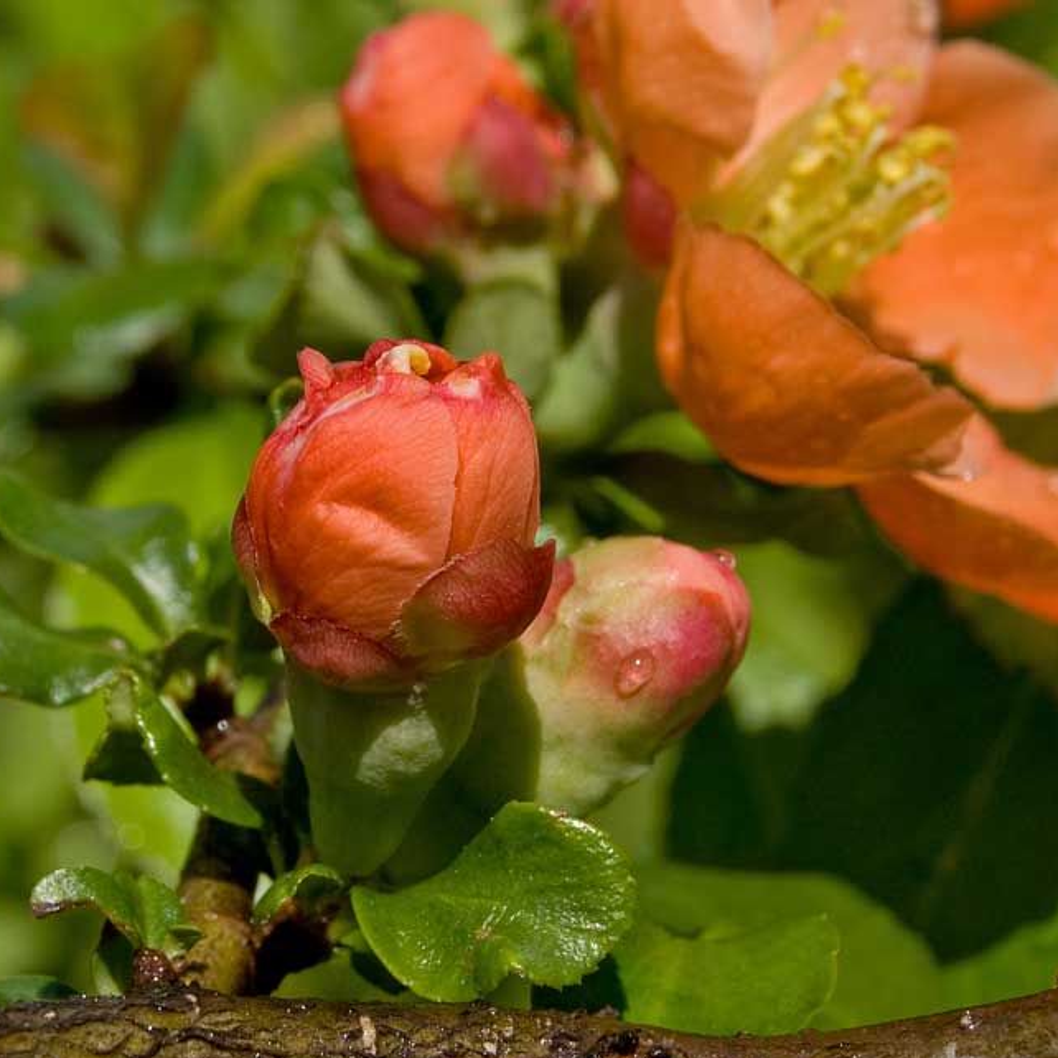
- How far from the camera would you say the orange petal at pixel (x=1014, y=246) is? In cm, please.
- The camera is separated from the orange petal at pixel (x=1014, y=246) by 17.1 centimeters.
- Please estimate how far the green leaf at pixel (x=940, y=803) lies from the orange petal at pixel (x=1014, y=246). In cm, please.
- As the crow flies, the green leaf at pixel (x=940, y=803) to the orange petal at pixel (x=1014, y=246) is 3.1 centimeters.
